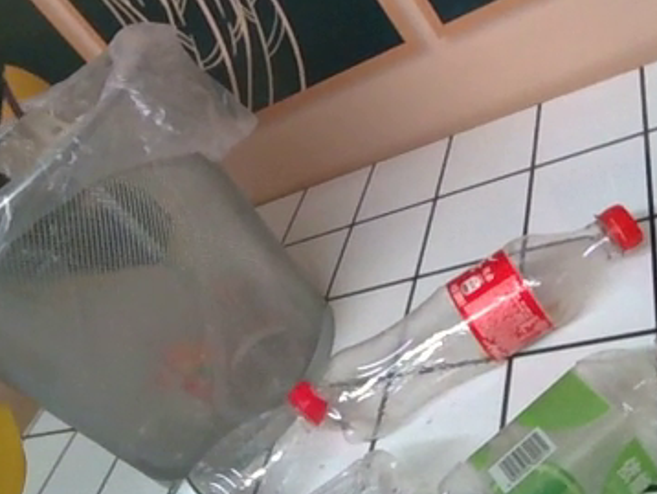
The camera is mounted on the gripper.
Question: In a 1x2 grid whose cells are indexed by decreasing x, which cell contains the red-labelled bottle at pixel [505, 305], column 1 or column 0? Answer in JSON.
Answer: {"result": "column 0"}

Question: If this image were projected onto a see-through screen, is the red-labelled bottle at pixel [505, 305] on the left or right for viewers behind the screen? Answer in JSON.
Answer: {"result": "left"}

